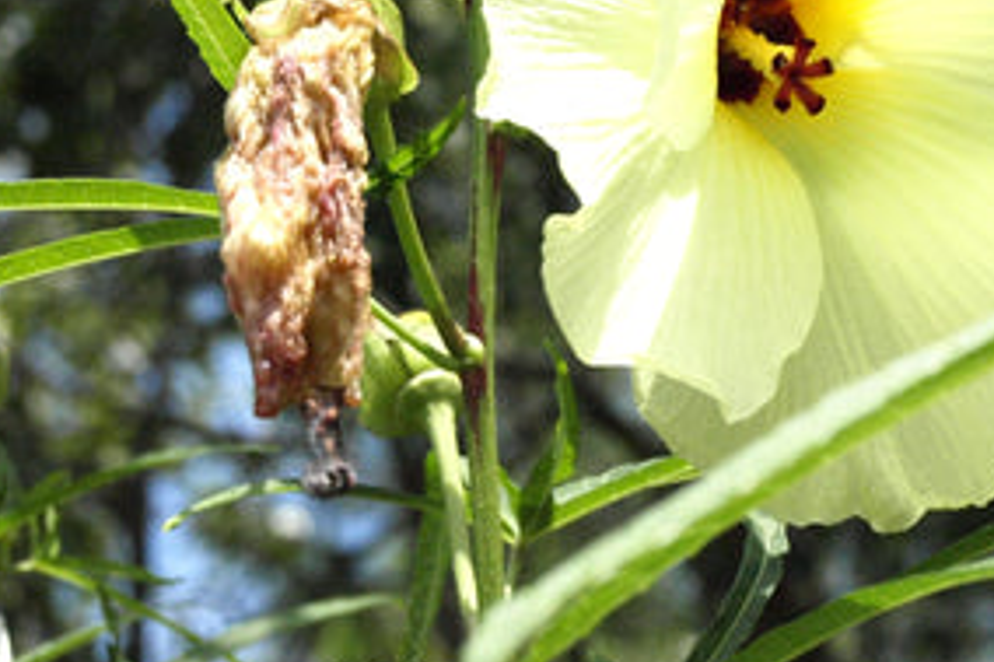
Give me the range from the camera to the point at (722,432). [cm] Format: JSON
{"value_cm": 53.4}
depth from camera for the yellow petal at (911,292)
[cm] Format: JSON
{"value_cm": 55.9}
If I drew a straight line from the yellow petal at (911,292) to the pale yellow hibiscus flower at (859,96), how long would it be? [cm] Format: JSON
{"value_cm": 3.9}
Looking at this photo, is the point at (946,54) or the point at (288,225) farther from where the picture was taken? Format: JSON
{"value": "point at (946,54)"}
